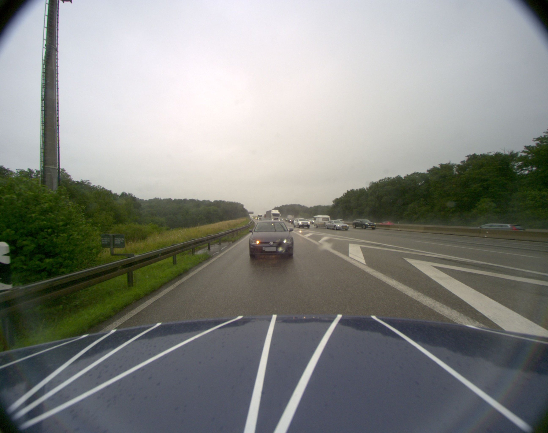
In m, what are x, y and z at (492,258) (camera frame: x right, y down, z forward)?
(8.97, 1.65, 7.92)

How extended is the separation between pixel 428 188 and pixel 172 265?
100 meters

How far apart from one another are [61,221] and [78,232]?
15.9 inches

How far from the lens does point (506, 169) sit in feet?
182

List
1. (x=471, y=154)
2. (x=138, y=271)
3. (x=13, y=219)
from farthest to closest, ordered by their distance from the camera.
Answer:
(x=471, y=154), (x=138, y=271), (x=13, y=219)

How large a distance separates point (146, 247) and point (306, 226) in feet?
80.5

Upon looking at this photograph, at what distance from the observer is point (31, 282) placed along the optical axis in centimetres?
311

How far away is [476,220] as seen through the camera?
53.1 meters

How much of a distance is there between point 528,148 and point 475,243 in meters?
56.3

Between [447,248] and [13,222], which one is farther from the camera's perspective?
[447,248]

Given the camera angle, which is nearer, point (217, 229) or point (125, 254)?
point (125, 254)

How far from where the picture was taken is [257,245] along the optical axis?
7.21 metres

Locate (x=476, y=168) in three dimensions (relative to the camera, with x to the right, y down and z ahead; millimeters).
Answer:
(59063, -14721, 56308)

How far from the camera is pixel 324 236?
16774 millimetres

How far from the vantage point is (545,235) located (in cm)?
1520

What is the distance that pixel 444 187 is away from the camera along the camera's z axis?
65.9 meters

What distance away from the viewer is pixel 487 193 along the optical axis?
54437mm

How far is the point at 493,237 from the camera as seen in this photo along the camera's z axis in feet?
59.9

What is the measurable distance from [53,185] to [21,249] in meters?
34.5

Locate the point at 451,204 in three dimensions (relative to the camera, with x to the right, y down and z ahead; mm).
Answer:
(53511, -4300, 58498)

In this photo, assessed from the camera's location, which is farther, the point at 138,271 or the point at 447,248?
the point at 447,248

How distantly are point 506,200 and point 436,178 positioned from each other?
18702 mm

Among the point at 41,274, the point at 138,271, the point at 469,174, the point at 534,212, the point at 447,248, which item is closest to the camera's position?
the point at 41,274
